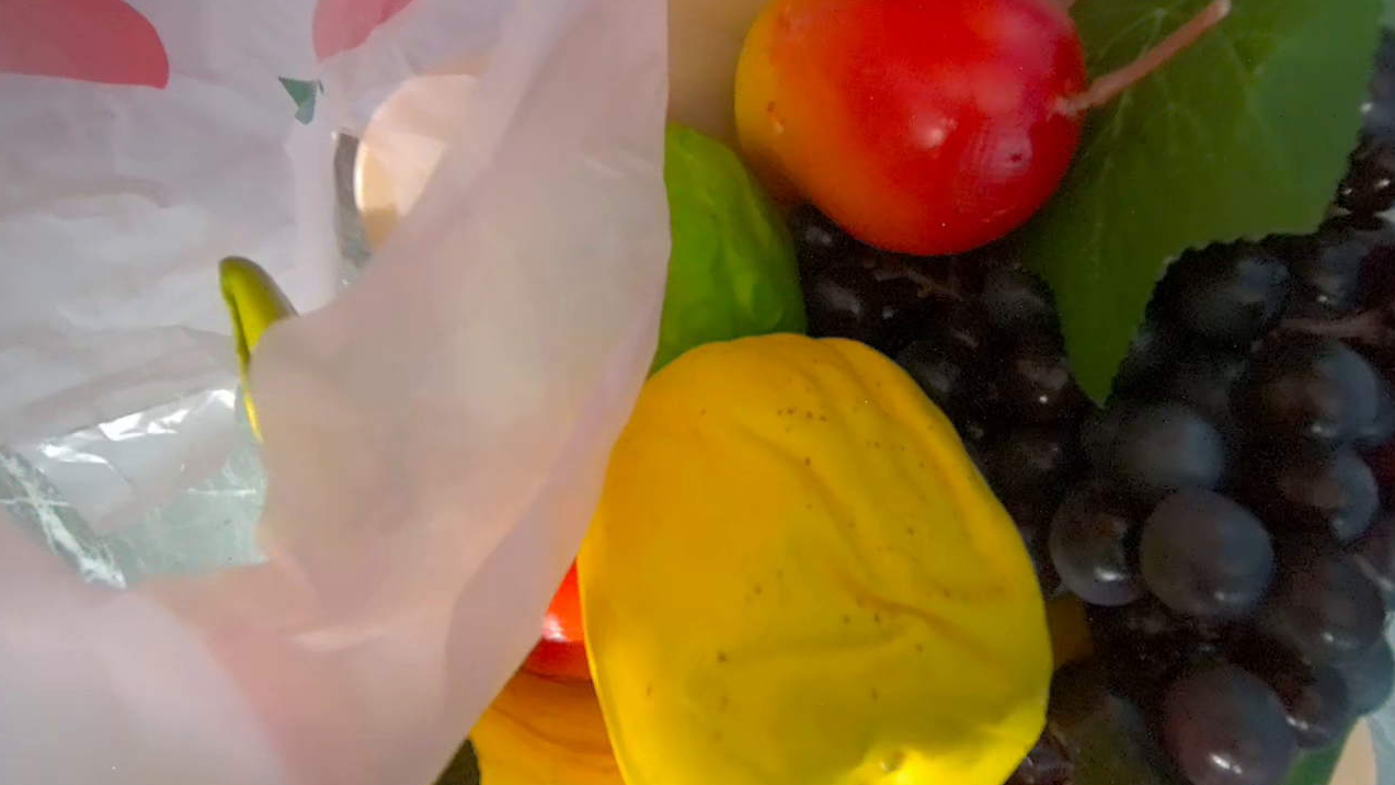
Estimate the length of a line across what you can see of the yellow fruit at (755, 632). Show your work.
Real span ≈ 6.1 cm
Edges: (607, 727), (985, 486)
Apparent span = √((985 − 607)² + (727 − 486)²) = 448 px
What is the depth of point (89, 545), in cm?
23.9
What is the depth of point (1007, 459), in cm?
14.8
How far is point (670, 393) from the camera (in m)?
0.11
